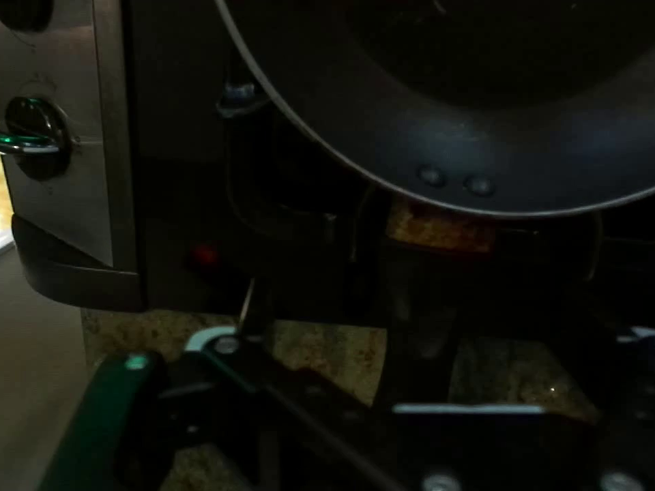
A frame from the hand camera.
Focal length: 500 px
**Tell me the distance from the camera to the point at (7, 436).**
Approx. 594 mm.

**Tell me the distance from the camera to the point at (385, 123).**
Approx. 175 mm.

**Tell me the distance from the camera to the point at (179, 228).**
Approx. 270 mm.

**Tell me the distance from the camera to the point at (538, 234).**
Approx. 244 mm.

